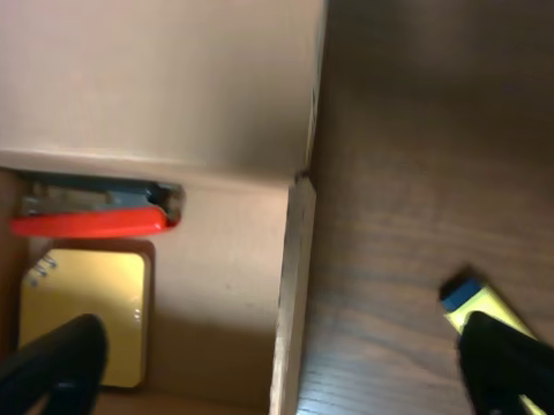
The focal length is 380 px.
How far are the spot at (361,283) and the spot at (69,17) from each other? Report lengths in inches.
7.6
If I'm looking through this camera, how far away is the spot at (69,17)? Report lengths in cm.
15.4
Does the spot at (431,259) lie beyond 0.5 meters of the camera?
No
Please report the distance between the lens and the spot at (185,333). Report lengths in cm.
23.0
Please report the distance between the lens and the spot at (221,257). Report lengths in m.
0.229
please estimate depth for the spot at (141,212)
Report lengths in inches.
8.5
